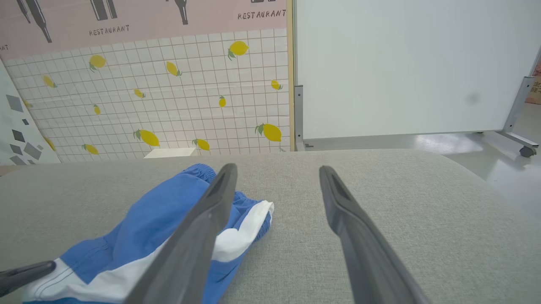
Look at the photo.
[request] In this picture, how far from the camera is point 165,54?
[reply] 797mm.
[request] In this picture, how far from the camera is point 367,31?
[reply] 871mm.
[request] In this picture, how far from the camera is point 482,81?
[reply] 944mm.
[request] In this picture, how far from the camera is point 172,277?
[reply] 58mm.
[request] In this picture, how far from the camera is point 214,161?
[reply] 433mm.
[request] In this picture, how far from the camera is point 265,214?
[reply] 241mm.
